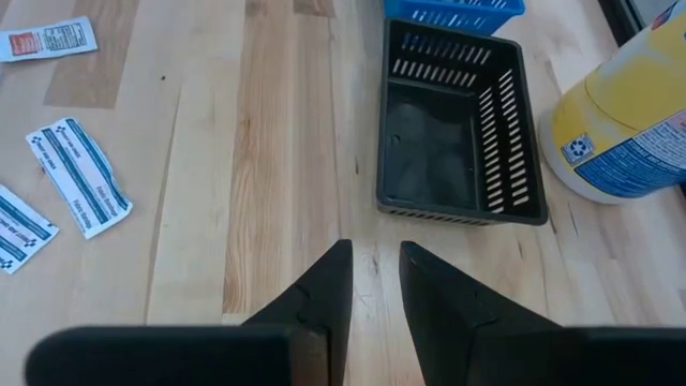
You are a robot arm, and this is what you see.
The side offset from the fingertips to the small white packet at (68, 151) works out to 19.9 cm left.
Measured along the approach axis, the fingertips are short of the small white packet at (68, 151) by 13.5 cm.
